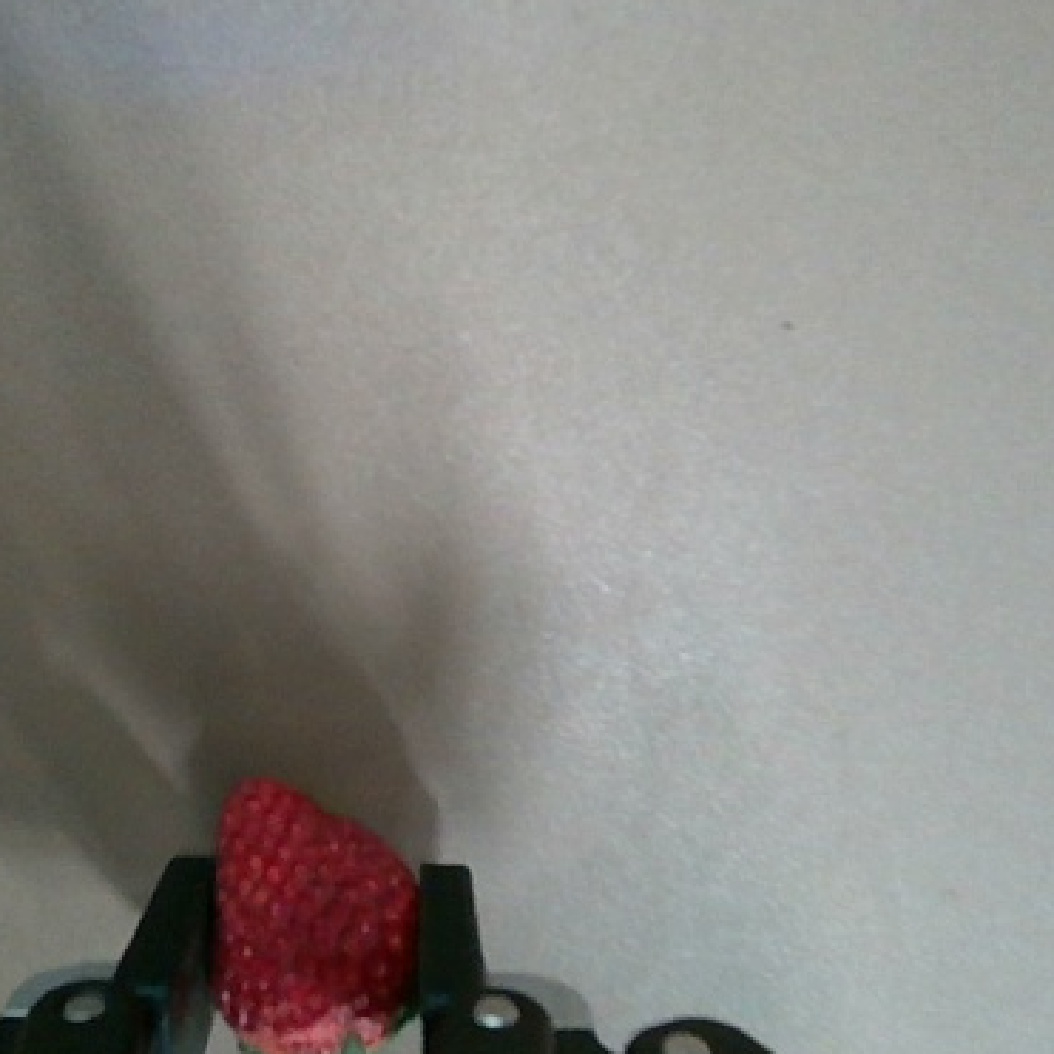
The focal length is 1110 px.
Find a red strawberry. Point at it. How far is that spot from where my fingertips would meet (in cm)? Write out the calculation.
Where the fingertips would meet: pixel (317, 968), depth ≈ 16.4 cm
Red strawberry: pixel (311, 893), depth ≈ 14.1 cm
Forward = object depth − fingertip depth = 14.1 − 16.4 = -2.3 cm
Right of the fingertips ≈ 0.1 cm
Down from the fingertips ≈ -1.8 cm
Straight-line distance = √(forward² + right² + down²) = √((-2.3)² + 0.1² + (-1.8)²) = 2.9 cm
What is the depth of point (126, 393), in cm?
13.8
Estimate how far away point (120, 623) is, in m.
0.147
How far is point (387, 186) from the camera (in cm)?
13.3
